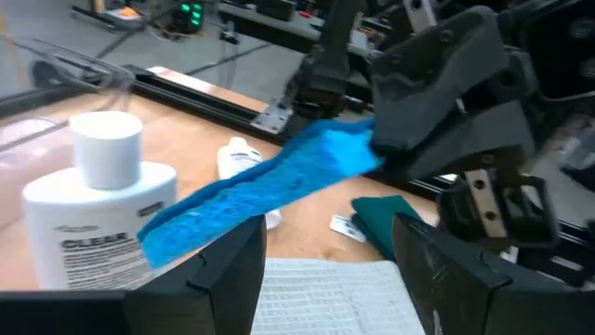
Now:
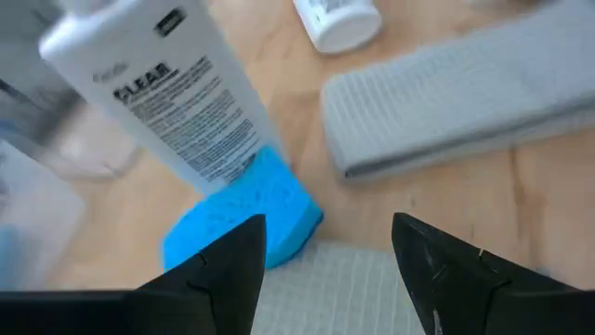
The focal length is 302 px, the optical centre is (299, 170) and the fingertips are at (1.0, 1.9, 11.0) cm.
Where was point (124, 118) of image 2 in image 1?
[51, 260]
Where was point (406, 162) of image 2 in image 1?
out of view
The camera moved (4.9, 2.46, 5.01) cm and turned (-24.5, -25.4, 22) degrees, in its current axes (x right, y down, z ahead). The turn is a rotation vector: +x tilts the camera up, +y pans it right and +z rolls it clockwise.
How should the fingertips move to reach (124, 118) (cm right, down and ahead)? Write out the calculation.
Match in image 1: (51, 260)
Lens distortion: small
Corrected for the turn = (51, 260) rotated by (24.5, 25.4, -22) degrees = (246, 168)
Shift in x = 246 - 124 = 122 px
Pixels from centre = 246 - 299 = -53 px
Depth = (focal length * move right - pixels from centre * move ahead) / shift = (302 * 4.9 - (-53) * 5.01) / 122 = (1479.8 - (-265.53)) / 122 = 1745.33 / 122 = 14.3 cm
Right of the camera = (x - centre x) * depth / focal length = (124 - 299) * 14.3 / 302 = -8.3 cm
Down from the camera = (y - centre y) * depth / focal length = (118 - 170) * 14.3 / 302 = -2.5 cm
Offset = (right, down, depth) - fingertips = (-8.3, -2.5, 14.3) - (1.0, 1.9, 11.0) = (-9.3, -4.4, 3.3) cm
Is that point where the fingertips would close? no
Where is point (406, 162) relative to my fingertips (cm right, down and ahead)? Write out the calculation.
Match in image 1: out of view, so can't triangulate
Depth ≈ 20.1 cm
Right of the camera = (x - centre x) * depth / focal length = (406 - 299) * 20.1 / 302 = 7.1 cm
Down from the camera = (y - centre y) * depth / focal length = (162 - 170) * 20.1 / 302 = -0.5 cm
Offset = (right, down, depth) - fingertips = (7.1, -0.5, 20.1) - (1.0, 1.9, 11.0) = (6.1, -2.4, 9.1) cm
Is that point where the fingertips would close? no
